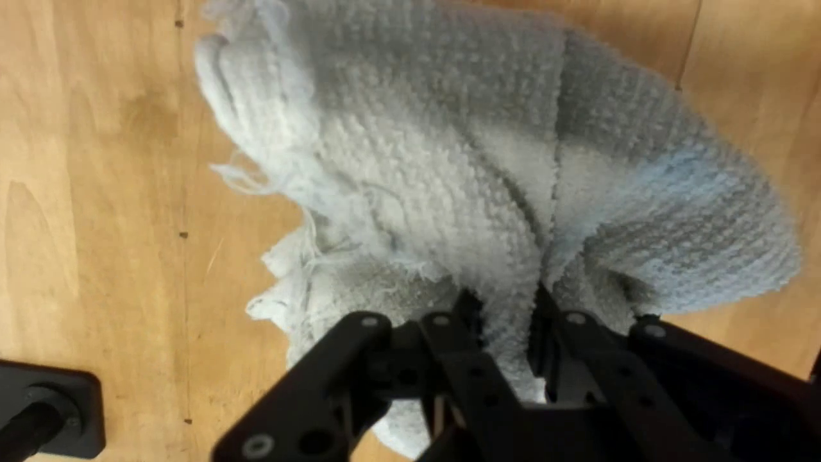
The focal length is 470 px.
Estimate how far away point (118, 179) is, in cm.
32.0
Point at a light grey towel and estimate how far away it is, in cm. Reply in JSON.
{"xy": [497, 162], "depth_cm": 14.8}
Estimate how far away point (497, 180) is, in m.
0.14
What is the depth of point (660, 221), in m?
0.16
